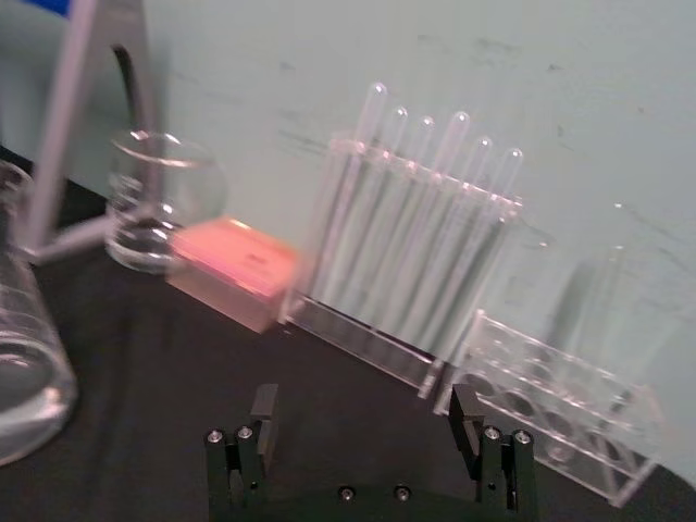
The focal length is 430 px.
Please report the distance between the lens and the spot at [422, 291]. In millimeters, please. 420 mm
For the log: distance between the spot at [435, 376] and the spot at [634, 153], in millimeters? 248 mm
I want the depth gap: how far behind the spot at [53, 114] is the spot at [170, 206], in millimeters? 61 mm
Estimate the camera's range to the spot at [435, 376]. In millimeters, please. 403 mm
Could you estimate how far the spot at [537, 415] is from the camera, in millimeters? 371 mm
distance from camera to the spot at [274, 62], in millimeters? 411 mm
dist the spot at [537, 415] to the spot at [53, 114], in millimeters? 487 mm
